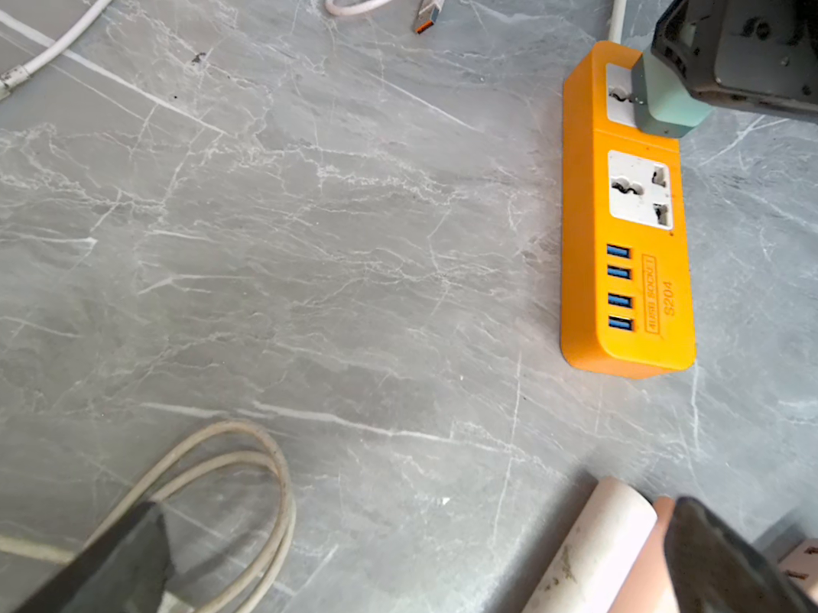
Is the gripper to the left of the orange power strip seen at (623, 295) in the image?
Yes
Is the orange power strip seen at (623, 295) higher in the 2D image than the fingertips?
Yes
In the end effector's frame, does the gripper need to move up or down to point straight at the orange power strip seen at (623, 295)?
Down
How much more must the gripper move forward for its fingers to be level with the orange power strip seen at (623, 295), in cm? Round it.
13 centimeters
